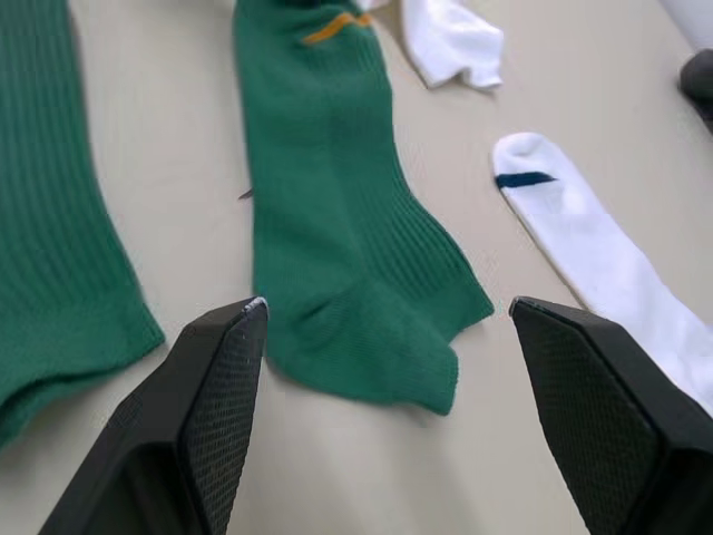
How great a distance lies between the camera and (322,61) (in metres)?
0.23

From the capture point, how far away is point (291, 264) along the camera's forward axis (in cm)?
17.2

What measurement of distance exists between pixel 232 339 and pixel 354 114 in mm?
166

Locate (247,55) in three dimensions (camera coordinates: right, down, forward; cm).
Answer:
(-5.2, -10.0, 20.7)

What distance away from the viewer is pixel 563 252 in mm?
267

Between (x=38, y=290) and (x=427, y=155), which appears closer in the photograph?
(x=38, y=290)

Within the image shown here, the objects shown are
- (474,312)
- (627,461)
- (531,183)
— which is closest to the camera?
(627,461)

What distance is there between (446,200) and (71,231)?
0.597 ft

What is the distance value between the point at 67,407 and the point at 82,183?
76 mm

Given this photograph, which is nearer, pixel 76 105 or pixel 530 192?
pixel 76 105

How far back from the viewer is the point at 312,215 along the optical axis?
7.19 inches

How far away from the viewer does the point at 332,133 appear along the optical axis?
21.0 cm

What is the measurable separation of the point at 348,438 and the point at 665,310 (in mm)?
235

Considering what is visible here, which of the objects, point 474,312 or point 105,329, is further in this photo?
point 474,312

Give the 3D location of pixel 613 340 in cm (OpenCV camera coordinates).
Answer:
(4.2, 1.2, 7.2)

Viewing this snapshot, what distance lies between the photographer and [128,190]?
0.552 ft

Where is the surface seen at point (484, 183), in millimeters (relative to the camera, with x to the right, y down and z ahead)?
(78, -51, 271)

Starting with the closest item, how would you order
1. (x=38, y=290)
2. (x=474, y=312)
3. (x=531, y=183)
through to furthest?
(x=38, y=290) → (x=474, y=312) → (x=531, y=183)

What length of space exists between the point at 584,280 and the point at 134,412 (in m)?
0.26

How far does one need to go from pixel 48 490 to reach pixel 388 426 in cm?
11.1

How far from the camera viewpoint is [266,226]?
0.18 metres

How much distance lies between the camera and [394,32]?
292mm

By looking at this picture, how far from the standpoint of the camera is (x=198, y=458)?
2.43 inches
